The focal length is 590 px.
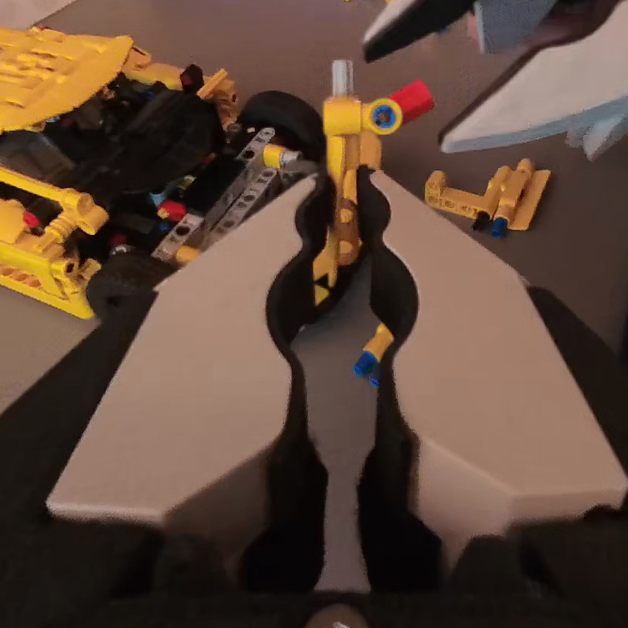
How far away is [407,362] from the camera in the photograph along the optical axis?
83 millimetres

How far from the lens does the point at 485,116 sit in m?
0.126

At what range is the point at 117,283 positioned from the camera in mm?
202

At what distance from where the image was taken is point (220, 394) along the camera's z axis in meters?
0.080

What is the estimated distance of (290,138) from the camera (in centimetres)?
25.7

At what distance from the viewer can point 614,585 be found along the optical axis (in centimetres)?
6.0

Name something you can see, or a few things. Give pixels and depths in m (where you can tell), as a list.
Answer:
- half-built yellow car (13,160)
- loose yellow bracket (486,198): 0.251 m
- small yellow assembly (345,160): 0.134 m
